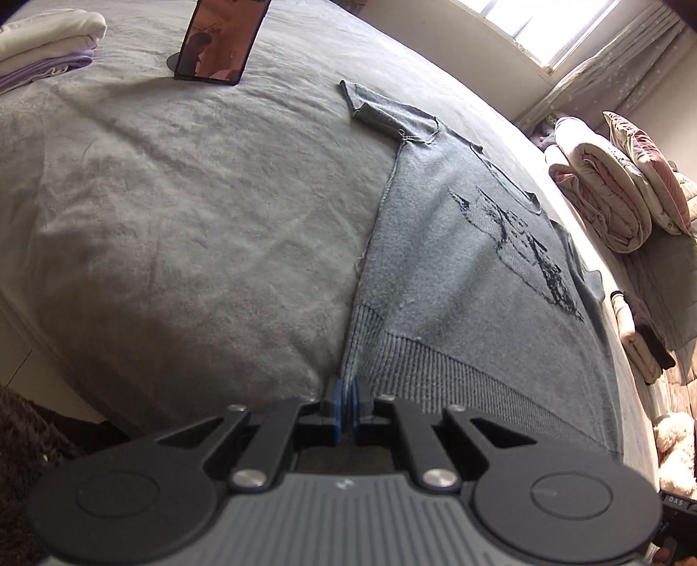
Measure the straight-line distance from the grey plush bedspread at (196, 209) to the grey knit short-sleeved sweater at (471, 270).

~0.22 metres

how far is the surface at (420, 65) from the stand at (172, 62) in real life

~1.05 metres

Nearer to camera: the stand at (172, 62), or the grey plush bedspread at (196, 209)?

The grey plush bedspread

